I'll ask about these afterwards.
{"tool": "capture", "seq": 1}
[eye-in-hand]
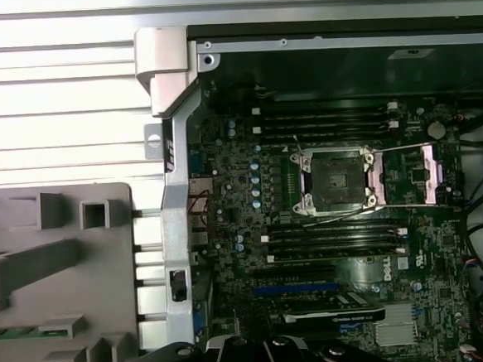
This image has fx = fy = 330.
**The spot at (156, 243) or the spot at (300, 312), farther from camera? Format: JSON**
{"estimate": "spot at (156, 243)"}

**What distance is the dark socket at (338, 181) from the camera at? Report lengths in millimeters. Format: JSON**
{"estimate_mm": 363}

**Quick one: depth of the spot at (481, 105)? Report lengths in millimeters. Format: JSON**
{"estimate_mm": 391}

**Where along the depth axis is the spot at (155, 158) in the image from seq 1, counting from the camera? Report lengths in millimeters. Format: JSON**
{"estimate_mm": 225}

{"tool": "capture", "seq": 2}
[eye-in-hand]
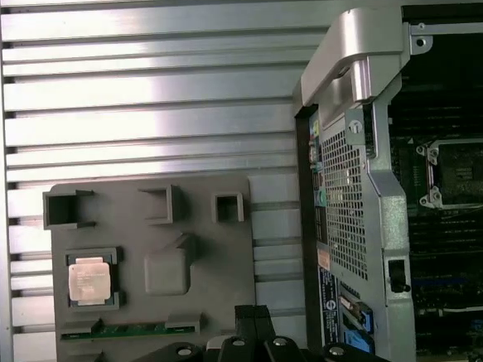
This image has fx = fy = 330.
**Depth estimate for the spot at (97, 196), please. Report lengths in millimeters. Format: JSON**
{"estimate_mm": 356}

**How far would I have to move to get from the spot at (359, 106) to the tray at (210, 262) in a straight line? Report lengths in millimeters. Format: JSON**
{"estimate_mm": 223}

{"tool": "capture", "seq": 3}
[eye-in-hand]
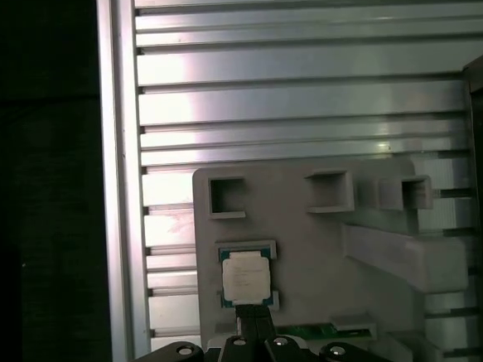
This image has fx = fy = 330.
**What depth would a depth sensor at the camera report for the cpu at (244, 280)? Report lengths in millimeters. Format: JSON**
{"estimate_mm": 297}

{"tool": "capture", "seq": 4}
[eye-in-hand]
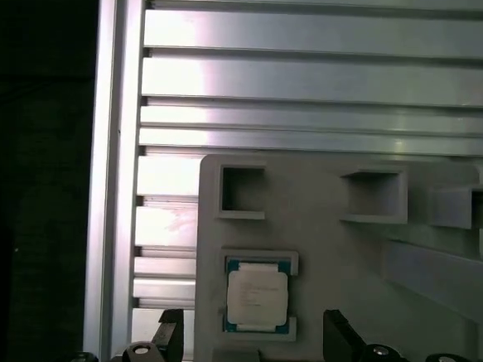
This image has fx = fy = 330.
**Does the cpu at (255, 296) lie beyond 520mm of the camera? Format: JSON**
{"estimate": false}

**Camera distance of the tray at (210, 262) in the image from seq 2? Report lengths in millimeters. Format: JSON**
{"estimate_mm": 357}

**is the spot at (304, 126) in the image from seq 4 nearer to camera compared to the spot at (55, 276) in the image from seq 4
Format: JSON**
{"estimate": true}

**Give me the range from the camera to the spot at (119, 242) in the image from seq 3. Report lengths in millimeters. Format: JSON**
{"estimate_mm": 316}

